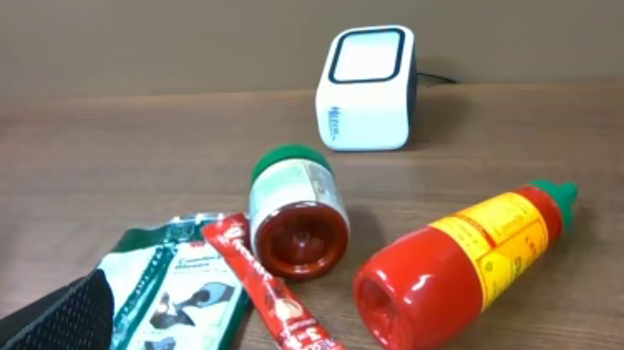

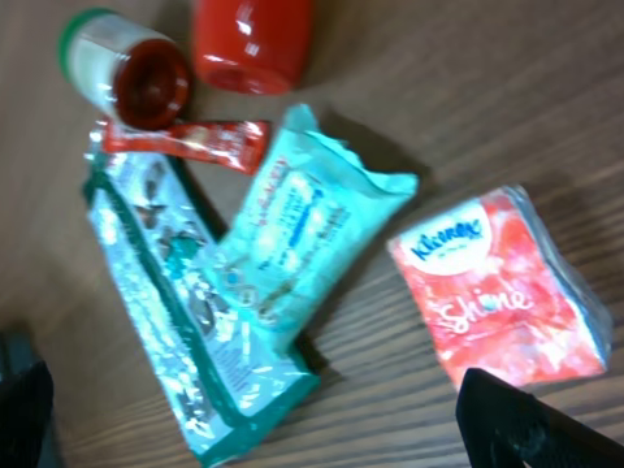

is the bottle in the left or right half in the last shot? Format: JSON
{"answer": "left"}

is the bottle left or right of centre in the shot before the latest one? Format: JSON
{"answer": "right"}

